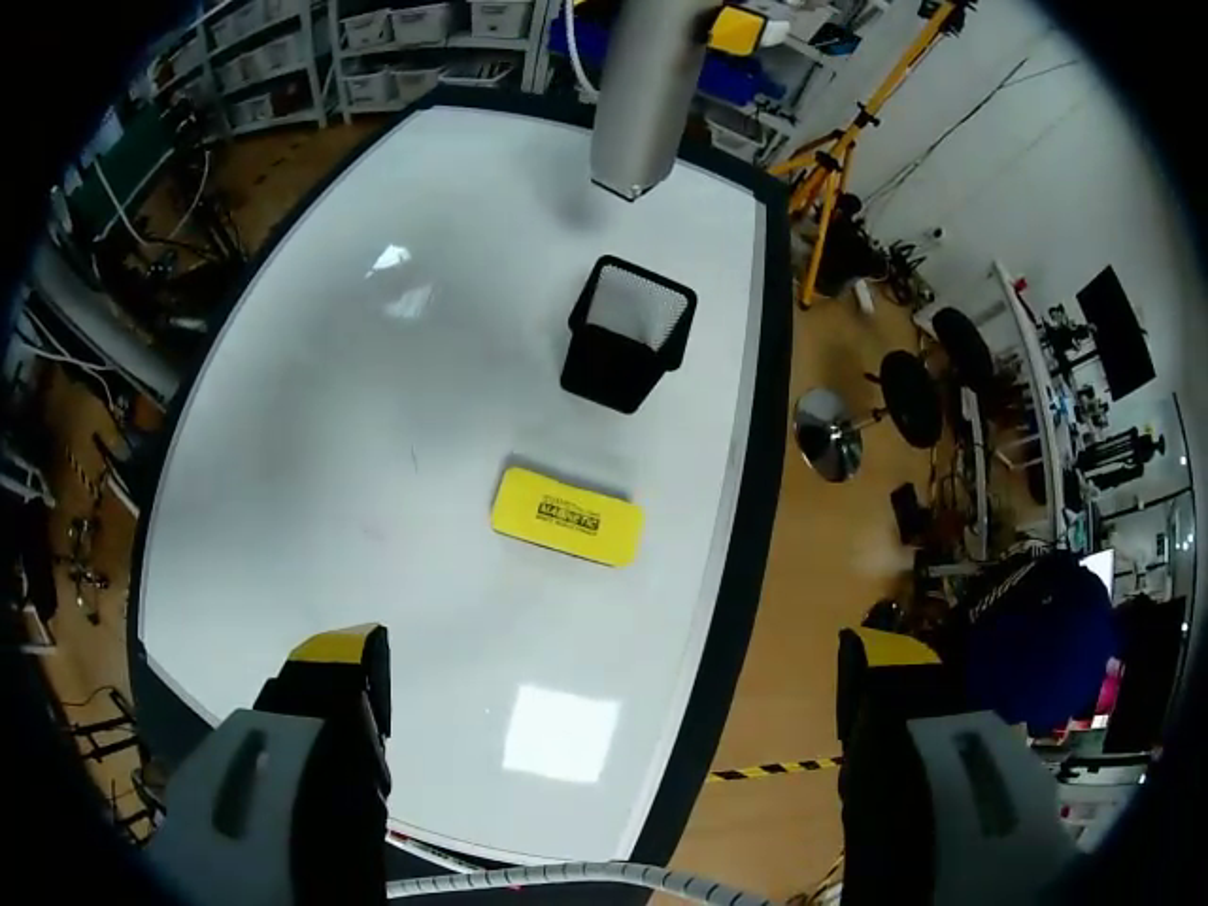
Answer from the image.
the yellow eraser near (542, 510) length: 0.11 meters
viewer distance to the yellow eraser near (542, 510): 0.28 meters
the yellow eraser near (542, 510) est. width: 0.05 meters
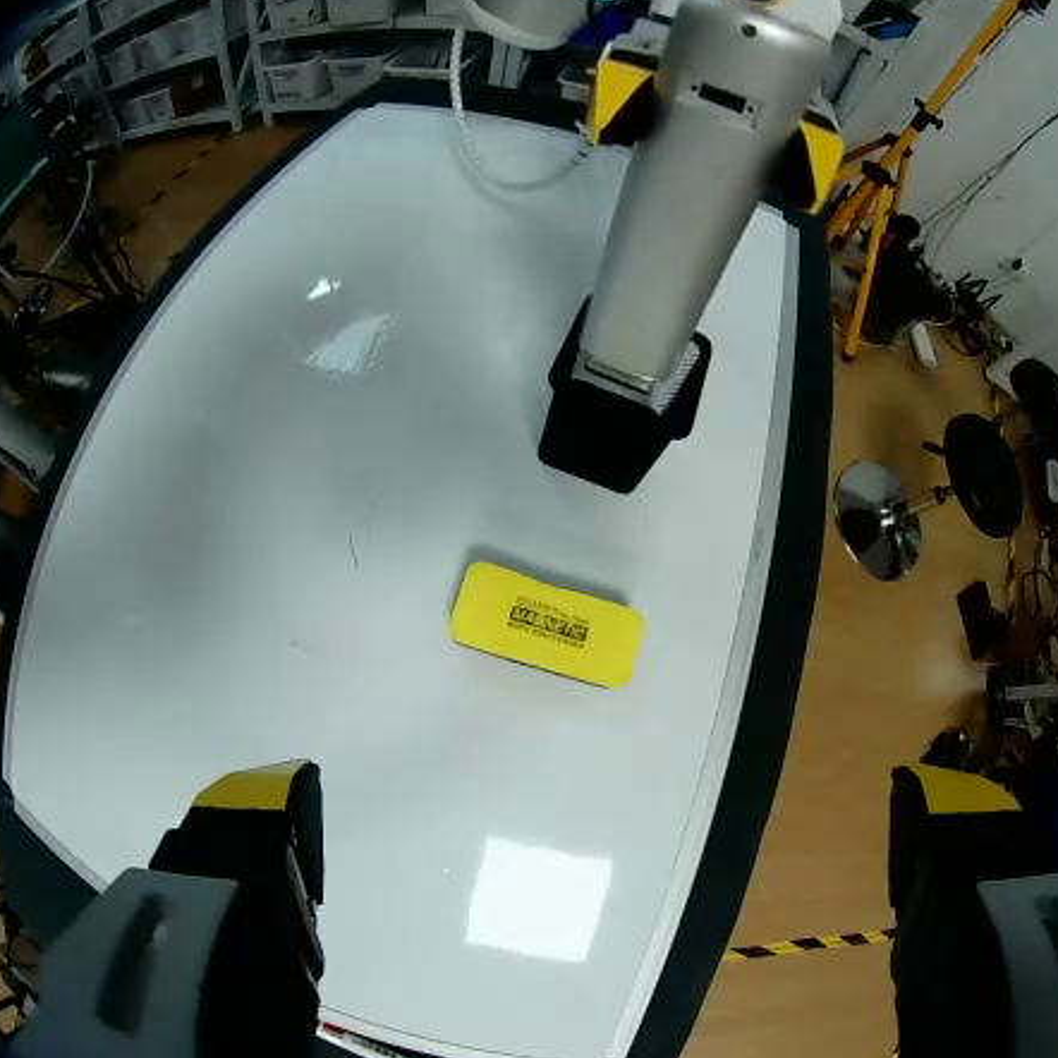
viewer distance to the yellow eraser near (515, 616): 0.28 meters
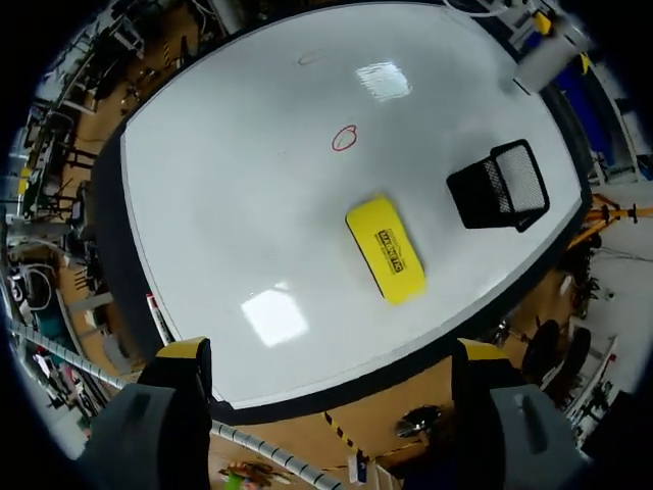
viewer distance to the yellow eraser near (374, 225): 0.21 meters
